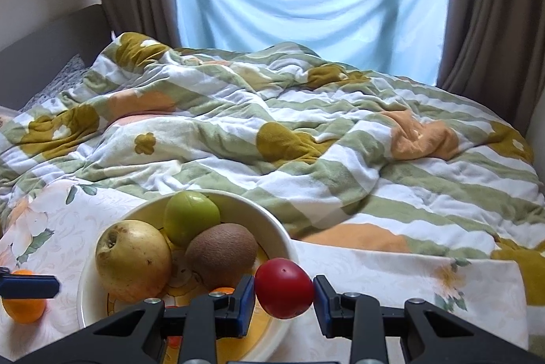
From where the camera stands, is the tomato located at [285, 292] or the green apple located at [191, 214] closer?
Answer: the tomato
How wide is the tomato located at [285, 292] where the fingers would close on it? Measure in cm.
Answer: 2.5 cm
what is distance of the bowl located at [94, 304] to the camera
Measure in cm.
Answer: 21.6 cm
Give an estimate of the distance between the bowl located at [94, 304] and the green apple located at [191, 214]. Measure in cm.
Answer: 12.5 cm
